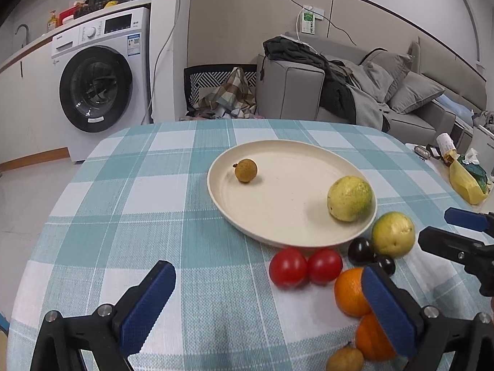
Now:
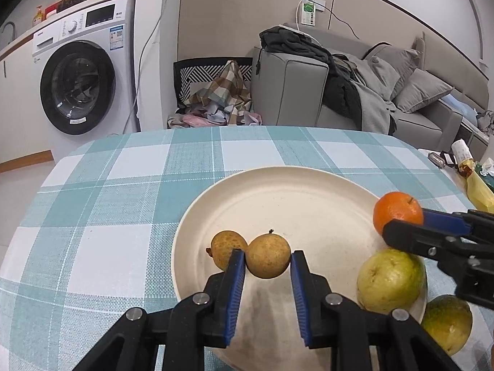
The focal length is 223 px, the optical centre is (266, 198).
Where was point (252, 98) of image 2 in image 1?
[257, 103]
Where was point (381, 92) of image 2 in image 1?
[375, 94]
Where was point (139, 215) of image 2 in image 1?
[178, 169]
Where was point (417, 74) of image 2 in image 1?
[410, 77]
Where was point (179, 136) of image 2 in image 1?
[201, 125]
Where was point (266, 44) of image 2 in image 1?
[269, 52]
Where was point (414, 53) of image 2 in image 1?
[406, 57]
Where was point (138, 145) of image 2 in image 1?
[169, 130]
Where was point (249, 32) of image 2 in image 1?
[254, 39]
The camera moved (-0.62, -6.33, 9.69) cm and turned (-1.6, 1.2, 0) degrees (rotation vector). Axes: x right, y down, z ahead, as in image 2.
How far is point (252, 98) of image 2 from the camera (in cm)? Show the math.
In image 1: (257, 103)
Lens distortion: too large to triangulate
Estimated depth ≈ 131.6 cm
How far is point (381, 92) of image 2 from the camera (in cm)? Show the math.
In image 1: (375, 94)
Lens distortion: too large to triangulate
Estimated depth ≈ 98.1 cm
